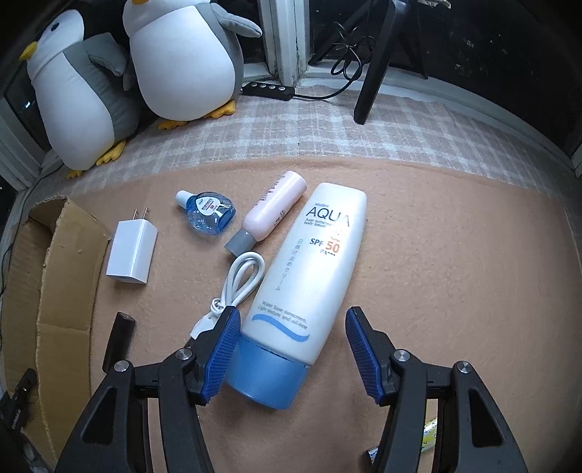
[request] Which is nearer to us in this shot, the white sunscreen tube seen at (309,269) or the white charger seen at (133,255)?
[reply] Should be the white sunscreen tube.
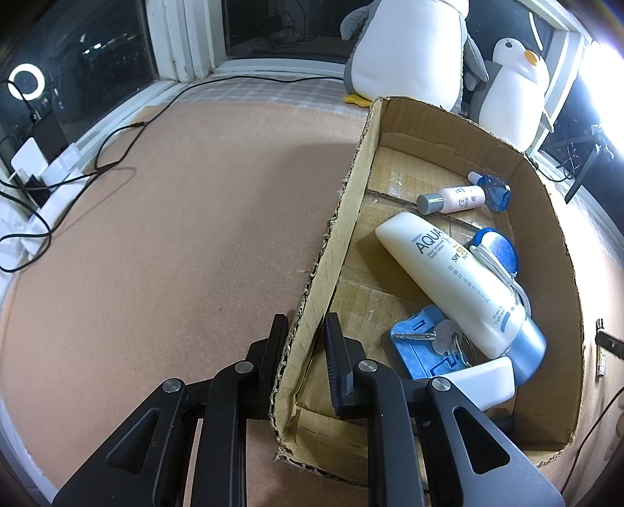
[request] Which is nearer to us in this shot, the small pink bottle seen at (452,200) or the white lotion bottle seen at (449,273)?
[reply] Should be the white lotion bottle.
